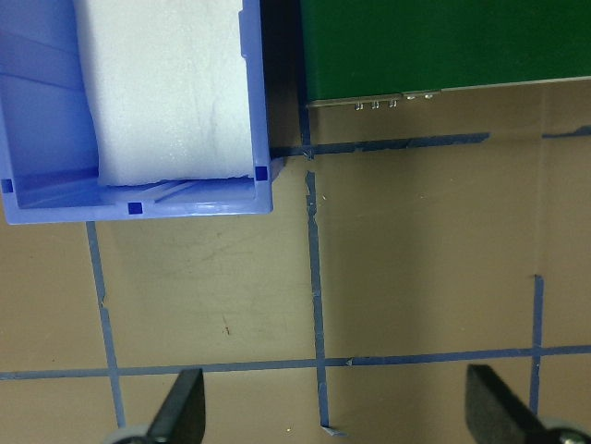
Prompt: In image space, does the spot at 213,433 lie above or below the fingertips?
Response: The spot at 213,433 appears below the fingertips in the photo.

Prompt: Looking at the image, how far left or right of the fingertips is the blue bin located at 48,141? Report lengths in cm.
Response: Approximately 22.1 cm left.

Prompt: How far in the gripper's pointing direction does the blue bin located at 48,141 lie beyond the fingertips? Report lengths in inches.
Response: Looks like 8.1 in.

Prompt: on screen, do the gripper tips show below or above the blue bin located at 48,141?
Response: The gripper tips appear below the blue bin located at 48,141 in the photo.

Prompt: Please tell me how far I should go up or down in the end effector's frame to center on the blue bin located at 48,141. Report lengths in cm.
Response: Go 10.3 cm up.

